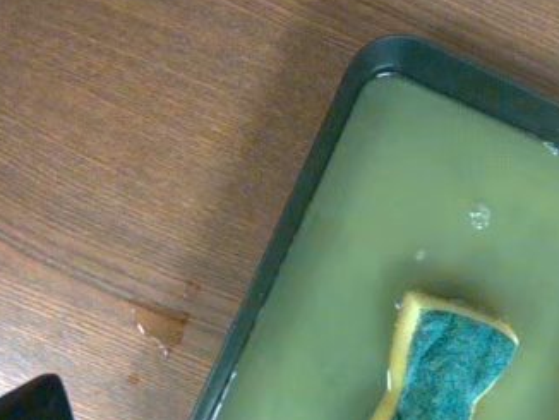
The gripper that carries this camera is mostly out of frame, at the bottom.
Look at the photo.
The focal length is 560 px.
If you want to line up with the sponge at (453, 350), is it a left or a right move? right
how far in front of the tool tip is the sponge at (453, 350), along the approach 13.1 cm
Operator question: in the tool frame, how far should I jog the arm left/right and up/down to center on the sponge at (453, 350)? right: 4.8 cm and down: 10.1 cm
